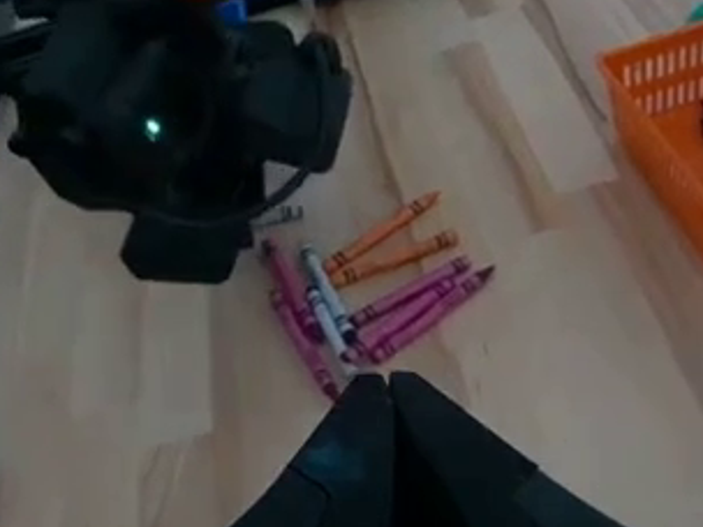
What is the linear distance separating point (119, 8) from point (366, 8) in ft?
1.259

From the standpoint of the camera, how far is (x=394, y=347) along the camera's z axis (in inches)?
16.97

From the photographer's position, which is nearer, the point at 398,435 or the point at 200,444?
the point at 398,435

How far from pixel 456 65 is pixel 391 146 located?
0.094 m

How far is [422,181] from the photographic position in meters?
0.513

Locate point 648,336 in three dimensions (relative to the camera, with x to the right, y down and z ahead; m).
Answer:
(0.157, 0.039, 0.408)

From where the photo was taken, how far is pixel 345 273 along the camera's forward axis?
0.473m

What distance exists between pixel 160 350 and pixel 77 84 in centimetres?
21.9

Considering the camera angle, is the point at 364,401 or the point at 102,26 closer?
the point at 364,401

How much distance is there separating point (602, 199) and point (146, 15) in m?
0.295

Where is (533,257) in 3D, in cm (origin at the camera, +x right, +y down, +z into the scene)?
(10.7, -0.3, 45.6)

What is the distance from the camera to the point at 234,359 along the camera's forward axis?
454 millimetres

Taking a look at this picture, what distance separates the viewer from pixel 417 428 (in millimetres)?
86

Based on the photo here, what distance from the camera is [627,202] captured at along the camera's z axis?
0.466 m

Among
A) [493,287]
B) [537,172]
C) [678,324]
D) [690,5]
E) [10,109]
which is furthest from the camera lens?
[10,109]

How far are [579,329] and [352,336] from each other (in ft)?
0.413

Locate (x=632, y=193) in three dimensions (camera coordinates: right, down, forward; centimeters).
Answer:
(17.1, -4.3, 47.1)

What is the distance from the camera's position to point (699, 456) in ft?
1.194

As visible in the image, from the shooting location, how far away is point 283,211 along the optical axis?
1.709ft

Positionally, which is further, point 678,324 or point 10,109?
point 10,109

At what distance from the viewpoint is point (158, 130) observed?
31.2 cm

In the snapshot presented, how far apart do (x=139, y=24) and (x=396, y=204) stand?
0.768 feet

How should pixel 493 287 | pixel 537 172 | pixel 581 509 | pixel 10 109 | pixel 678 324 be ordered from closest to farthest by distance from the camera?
pixel 581 509
pixel 678 324
pixel 493 287
pixel 537 172
pixel 10 109
